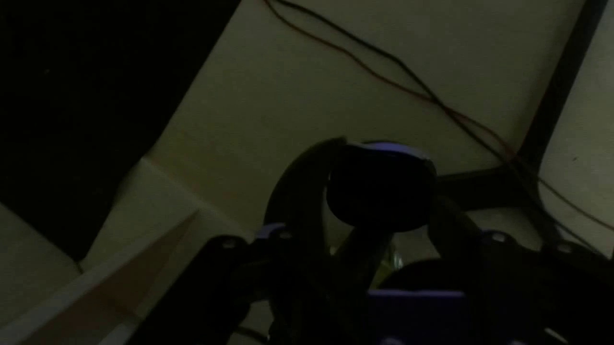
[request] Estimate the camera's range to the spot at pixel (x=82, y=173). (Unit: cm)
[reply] 56.4
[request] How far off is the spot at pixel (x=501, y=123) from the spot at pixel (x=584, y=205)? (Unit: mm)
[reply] 146
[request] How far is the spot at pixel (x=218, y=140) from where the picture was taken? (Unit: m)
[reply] 0.519
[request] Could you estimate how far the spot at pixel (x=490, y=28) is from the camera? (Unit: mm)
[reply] 416
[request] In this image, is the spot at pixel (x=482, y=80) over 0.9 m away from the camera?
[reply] No.
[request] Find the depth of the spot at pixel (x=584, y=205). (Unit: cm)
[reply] 44.1
